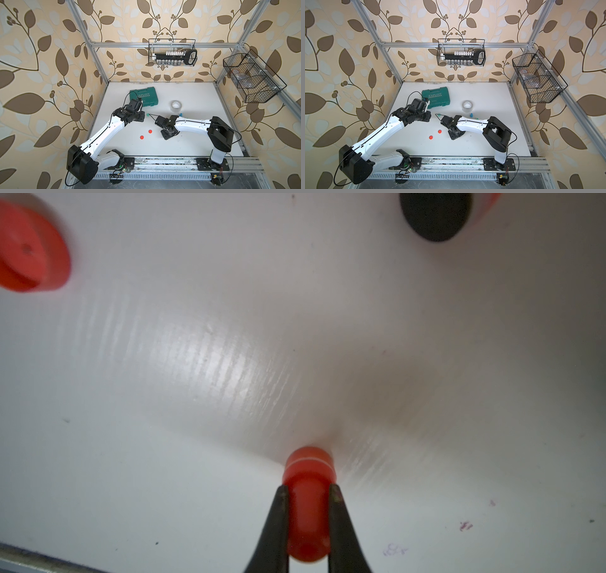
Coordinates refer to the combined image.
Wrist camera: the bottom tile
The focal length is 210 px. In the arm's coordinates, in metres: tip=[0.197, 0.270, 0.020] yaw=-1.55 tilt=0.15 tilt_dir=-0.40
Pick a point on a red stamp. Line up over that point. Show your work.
Red stamp: pixel (308, 473)
Going straight down, the gripper lands at: (307, 469)
Gap right in the image ≈ -0.001 m
Gap up in the image ≈ 0.013 m
Image right, in the arm's axes = (cos(yaw), sin(yaw)) = (cos(-1.55), sin(-1.55)) = (0.021, -1.000)
Image up, in the arm's axes = (-sin(yaw), cos(yaw)) = (1.000, 0.021)
Move = gap right * image right + gap up * image up = -0.001 * (0.021, -1.000) + 0.013 * (1.000, 0.021) = (0.013, 0.001) m
New position = tip + move = (0.197, 0.270) + (0.013, 0.001) = (0.210, 0.271) m
Length of the move = sqrt(0.013^2 + 0.001^2) = 0.013 m
Lined up before the move (within 0.02 m)? 0.013 < 0.02, so yes
